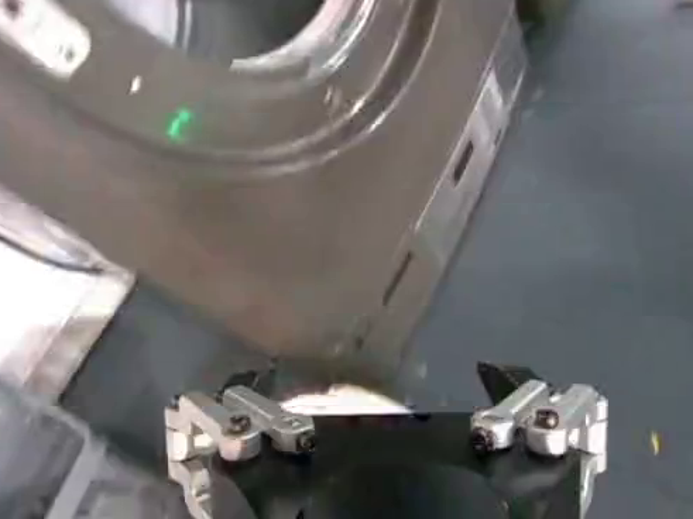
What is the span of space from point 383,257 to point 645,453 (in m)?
0.351

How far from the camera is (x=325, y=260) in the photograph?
518mm

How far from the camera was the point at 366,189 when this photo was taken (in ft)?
1.759

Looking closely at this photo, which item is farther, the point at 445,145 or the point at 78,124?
the point at 445,145

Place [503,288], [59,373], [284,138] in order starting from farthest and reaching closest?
[59,373] → [503,288] → [284,138]

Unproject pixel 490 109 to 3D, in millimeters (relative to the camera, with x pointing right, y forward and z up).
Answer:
(218, 701, 228)

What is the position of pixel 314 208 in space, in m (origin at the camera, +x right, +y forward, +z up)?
(-0.034, 0.491, 0.054)

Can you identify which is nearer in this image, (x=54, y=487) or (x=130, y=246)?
(x=130, y=246)

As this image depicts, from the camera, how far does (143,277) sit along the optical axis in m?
0.385

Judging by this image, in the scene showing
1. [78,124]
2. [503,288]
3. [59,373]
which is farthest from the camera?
[59,373]

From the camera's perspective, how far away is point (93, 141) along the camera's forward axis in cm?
33.3

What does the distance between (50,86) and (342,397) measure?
1.103 ft

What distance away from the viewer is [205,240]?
41.4 centimetres

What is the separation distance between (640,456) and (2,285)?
1.062 metres

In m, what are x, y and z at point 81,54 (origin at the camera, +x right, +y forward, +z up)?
(-0.176, 0.314, 0.136)

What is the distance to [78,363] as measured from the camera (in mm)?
1053

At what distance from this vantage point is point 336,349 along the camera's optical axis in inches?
22.43

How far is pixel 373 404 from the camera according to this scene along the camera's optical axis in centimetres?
43.7

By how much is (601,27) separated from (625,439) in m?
0.716

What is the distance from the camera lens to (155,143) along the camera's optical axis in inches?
14.39

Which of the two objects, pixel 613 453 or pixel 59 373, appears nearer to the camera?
pixel 613 453

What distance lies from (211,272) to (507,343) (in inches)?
15.11

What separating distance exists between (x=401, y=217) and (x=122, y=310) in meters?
0.833
